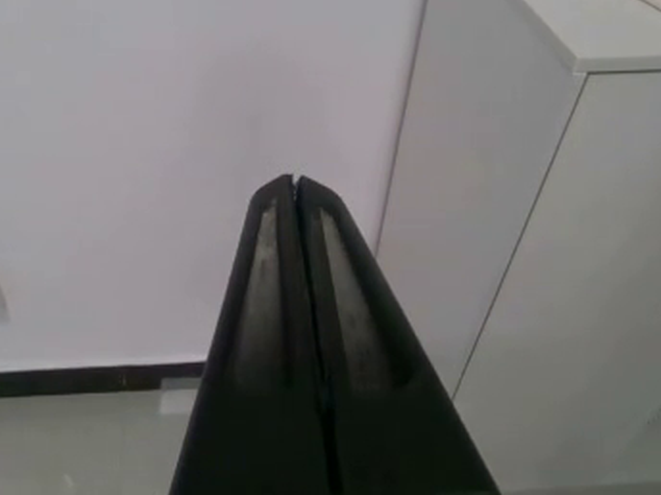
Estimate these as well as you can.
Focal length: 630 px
The surface at (498,152) lies at roughly 22.7 inches from the camera.
The estimated depth of the surface at (469,194) from the camera is 25.4 inches.
The straight-line distance between the surface at (469,194) and the surface at (565,70) is 7.9 inches.
In camera coordinates, the surface at (391,98) has a depth of 31.9 inches.
Between the surface at (417,33) and the surface at (565,70), the one lying at greater depth is the surface at (417,33).
